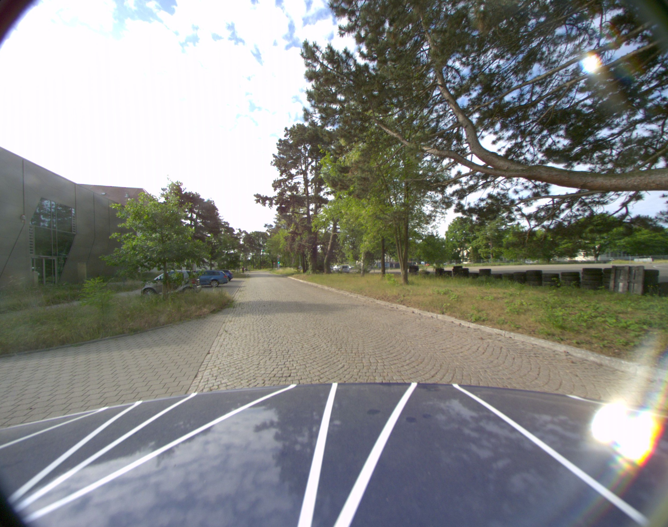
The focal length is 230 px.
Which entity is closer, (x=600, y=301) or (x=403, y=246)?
(x=600, y=301)

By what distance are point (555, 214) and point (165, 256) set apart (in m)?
15.3

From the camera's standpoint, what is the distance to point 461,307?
7.46m

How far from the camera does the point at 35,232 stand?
60.5ft

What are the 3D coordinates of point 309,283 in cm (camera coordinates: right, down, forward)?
(-239, 164, 2195)

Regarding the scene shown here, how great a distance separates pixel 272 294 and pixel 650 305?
1507cm

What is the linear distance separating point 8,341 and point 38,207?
2308cm

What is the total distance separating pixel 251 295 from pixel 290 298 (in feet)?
12.1

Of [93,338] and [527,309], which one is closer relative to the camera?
[93,338]

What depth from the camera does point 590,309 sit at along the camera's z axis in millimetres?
6405

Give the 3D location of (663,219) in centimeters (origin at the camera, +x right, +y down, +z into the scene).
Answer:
(1104, -157, 790)

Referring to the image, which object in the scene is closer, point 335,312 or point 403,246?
point 335,312

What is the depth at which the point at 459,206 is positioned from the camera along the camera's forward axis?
12.8m

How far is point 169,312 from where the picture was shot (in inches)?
289

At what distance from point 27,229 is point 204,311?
69.3 feet

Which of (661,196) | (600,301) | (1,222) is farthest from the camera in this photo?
(1,222)

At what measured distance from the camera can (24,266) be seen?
17419mm

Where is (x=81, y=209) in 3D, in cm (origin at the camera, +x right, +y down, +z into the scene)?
(-2530, -565, 2341)

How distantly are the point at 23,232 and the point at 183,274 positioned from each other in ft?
50.6

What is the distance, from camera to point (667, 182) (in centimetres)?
484

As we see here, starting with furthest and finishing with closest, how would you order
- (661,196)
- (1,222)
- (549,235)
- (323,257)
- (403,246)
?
(323,257)
(1,222)
(403,246)
(549,235)
(661,196)

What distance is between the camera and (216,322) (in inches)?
301

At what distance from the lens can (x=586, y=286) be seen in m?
10.1
